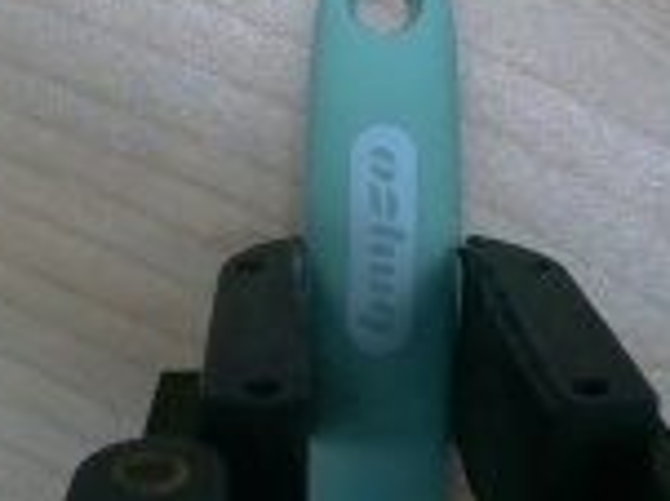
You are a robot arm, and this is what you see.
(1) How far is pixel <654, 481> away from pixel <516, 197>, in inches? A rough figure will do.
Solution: 2
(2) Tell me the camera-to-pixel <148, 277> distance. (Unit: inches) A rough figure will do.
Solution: 4
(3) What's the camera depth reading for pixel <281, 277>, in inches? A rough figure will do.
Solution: 3
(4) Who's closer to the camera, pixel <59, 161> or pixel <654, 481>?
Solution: pixel <654, 481>
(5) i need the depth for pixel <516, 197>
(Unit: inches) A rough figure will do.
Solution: 4
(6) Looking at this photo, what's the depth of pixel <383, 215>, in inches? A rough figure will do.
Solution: 3
